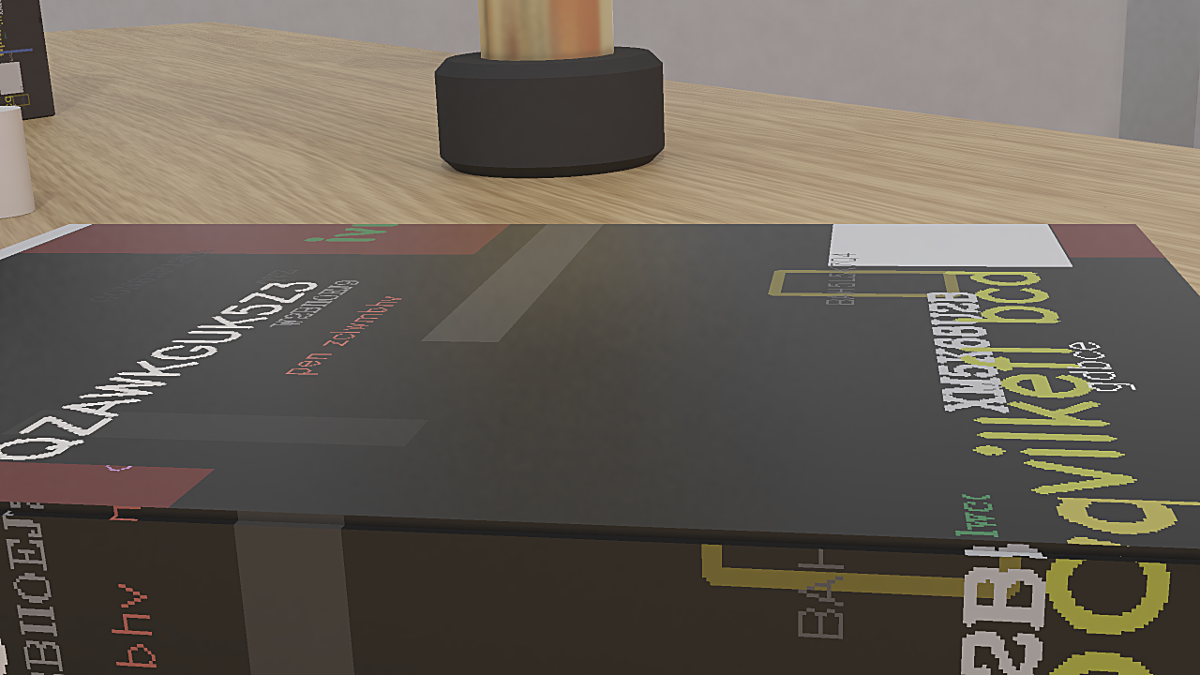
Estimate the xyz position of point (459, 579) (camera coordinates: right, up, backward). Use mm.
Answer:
(-13, -22, -130)

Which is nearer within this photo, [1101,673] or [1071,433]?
[1101,673]

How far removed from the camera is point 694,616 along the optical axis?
12.7 cm

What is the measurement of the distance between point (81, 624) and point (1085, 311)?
0.13 meters

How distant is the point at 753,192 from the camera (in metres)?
0.40

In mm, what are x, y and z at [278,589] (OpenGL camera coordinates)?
(-30, -24, -134)

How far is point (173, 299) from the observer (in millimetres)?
215

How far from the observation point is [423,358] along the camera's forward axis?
18.0 centimetres

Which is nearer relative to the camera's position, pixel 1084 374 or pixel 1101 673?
pixel 1101 673

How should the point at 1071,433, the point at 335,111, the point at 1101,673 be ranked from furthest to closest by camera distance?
the point at 335,111 → the point at 1071,433 → the point at 1101,673

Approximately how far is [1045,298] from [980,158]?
259 mm

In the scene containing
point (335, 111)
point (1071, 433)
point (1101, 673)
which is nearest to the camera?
point (1101, 673)

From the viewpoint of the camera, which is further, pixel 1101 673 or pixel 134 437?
pixel 134 437

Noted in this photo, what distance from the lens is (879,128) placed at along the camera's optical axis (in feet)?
1.70

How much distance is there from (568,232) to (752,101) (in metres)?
0.38

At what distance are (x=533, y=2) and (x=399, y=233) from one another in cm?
19.8

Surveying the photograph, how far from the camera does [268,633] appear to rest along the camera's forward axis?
0.443 ft

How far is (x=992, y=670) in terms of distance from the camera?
123mm

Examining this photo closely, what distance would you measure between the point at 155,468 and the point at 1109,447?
0.10 metres

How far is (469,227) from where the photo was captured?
261mm

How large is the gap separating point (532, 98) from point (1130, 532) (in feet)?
1.07

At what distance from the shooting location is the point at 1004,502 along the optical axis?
0.422 ft

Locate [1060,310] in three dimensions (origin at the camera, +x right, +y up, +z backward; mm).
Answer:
(62, 4, -191)
